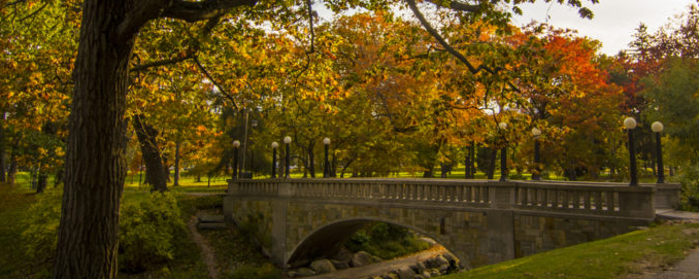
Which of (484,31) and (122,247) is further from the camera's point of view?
(484,31)

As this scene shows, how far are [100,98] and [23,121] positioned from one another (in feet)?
43.2

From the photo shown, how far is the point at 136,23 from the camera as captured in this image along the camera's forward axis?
7.31m

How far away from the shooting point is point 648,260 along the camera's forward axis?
6570 millimetres

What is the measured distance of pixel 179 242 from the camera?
21101 millimetres

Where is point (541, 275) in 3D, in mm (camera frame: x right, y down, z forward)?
(2594, 1832, 6176)

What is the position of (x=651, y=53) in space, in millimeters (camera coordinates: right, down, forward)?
(19724, -5684, 29400)

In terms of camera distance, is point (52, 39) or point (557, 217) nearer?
point (557, 217)

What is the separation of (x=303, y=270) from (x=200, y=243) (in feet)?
15.5

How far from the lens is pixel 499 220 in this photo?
12.3 metres

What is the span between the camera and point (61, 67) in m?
12.8

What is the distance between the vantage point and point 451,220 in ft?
44.7

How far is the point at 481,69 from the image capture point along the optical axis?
7.45m

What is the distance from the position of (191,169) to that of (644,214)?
39116mm

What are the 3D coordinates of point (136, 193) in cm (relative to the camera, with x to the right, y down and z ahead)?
(-1011, 260, 2447)

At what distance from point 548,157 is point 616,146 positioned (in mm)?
11283

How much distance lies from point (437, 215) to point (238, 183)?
13574 millimetres

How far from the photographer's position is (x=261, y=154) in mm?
42152

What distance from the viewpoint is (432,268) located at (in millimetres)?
21281

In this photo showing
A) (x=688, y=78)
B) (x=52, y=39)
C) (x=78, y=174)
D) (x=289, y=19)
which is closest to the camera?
(x=78, y=174)

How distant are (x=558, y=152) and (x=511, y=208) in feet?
45.8

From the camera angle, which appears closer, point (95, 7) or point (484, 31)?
point (95, 7)

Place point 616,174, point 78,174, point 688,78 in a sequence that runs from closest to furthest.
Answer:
point 78,174 < point 688,78 < point 616,174
